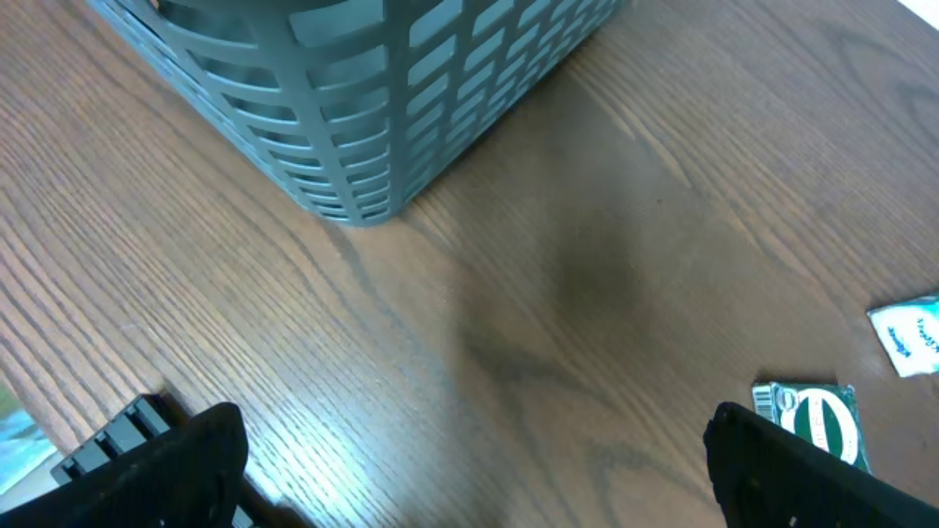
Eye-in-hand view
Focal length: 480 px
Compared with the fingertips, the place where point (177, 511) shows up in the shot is lower.
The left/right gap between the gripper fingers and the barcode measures 8.1in to the right.
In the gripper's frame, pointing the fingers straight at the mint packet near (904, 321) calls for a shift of 12.9in to the right and 4.9in down.
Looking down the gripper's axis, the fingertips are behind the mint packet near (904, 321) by 9.1in.
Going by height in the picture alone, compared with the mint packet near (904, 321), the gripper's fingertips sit lower.
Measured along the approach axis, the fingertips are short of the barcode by 7.7in.
